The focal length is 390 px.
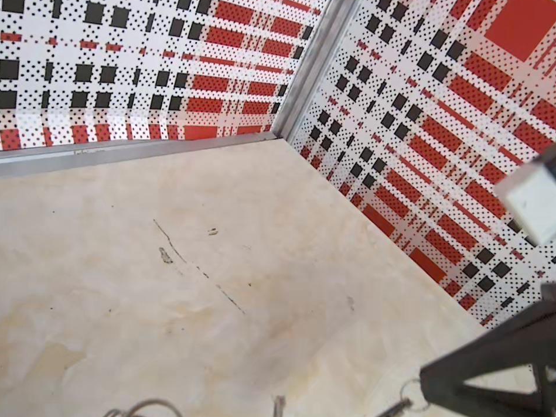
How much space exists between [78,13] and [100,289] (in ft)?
0.903

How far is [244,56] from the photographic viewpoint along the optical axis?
0.637m

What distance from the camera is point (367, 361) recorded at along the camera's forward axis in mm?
434

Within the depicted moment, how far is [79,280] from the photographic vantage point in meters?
0.352

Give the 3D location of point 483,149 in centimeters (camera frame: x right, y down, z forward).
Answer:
(31.6, -8.3, 61.6)

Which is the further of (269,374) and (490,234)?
(490,234)

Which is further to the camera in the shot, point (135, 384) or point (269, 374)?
point (269, 374)

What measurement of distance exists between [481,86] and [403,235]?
25.6 centimetres

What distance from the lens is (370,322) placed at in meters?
0.484

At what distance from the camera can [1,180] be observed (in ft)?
1.298

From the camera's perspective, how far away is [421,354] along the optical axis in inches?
19.08

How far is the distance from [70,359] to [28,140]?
283 millimetres

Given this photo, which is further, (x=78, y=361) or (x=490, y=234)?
(x=490, y=234)

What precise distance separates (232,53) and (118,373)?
0.467 meters

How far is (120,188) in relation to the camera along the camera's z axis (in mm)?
461

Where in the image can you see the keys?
[383,416]

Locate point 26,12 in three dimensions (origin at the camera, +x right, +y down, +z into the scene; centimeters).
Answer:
(-24.4, -17.6, 39.6)

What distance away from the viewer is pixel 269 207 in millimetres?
568
